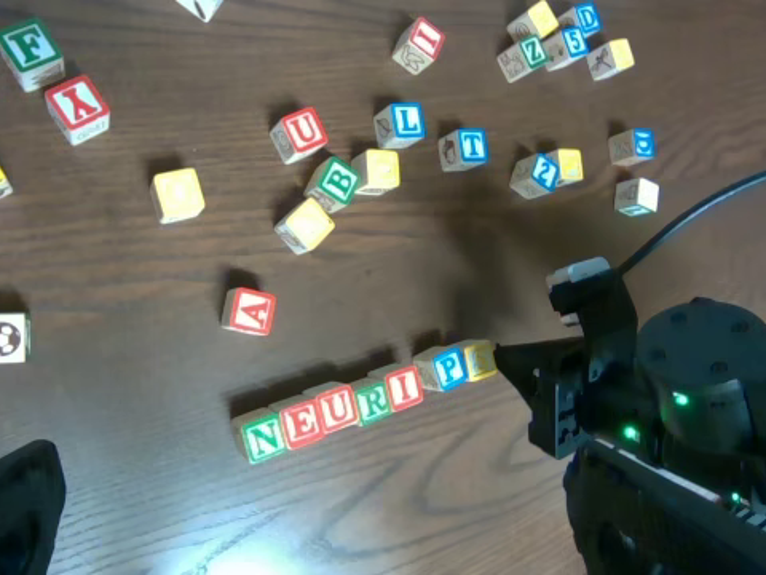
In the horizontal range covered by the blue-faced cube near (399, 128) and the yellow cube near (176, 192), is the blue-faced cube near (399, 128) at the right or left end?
right
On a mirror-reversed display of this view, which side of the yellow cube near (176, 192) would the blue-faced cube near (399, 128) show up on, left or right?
left
